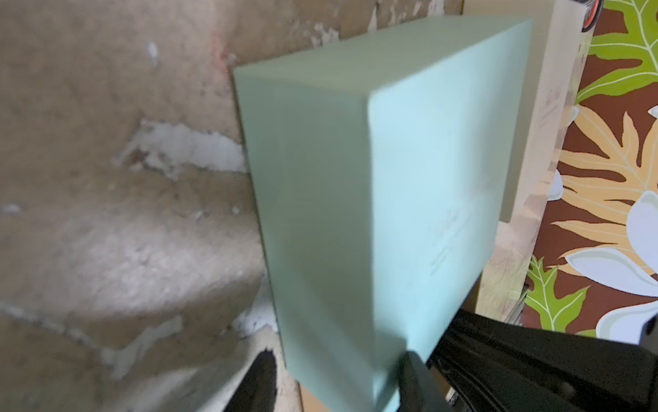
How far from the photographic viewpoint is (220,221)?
83 mm

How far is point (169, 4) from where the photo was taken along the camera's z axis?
60mm

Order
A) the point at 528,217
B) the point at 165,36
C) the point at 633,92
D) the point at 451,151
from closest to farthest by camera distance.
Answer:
the point at 165,36
the point at 451,151
the point at 528,217
the point at 633,92

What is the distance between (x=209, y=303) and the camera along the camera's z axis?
0.088 meters

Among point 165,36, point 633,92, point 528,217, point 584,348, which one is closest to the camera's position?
point 165,36

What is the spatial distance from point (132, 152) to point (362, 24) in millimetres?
71

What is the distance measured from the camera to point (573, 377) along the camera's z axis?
0.126m

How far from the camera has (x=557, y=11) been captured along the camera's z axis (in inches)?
5.07

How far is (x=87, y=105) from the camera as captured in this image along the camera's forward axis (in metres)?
0.056

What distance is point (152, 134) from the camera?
65 mm

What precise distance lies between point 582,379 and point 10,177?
16.3 centimetres

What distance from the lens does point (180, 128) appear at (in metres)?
0.069

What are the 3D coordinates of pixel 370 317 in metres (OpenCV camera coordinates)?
(0.009, 0.022, 0.075)

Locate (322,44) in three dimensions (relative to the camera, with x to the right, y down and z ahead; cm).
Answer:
(-0.2, -4.0, 9.0)

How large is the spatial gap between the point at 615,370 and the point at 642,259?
23.36 inches

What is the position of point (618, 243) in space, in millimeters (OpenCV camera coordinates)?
(481, 57, 571)

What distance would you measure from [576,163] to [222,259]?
695 millimetres

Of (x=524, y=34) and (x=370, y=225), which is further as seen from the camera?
(x=524, y=34)

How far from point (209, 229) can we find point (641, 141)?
0.710 metres

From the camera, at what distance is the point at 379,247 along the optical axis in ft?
0.224

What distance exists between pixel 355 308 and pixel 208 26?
6.2cm

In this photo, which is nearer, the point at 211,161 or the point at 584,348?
the point at 211,161

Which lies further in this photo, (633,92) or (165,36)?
(633,92)
